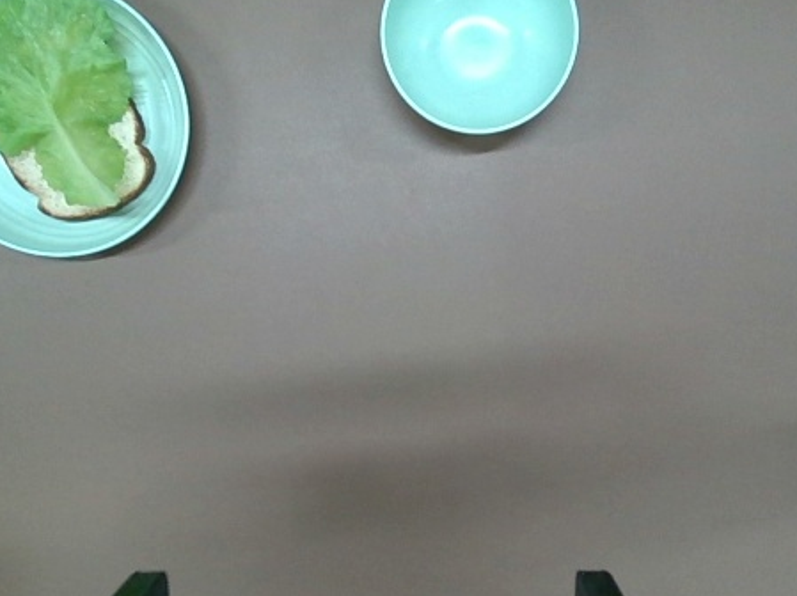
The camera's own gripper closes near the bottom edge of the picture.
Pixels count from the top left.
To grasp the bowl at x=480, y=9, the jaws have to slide right.
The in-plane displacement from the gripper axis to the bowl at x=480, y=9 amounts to 5.5 cm right and 26.4 cm up.
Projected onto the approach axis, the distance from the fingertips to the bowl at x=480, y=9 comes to 36.0 cm.
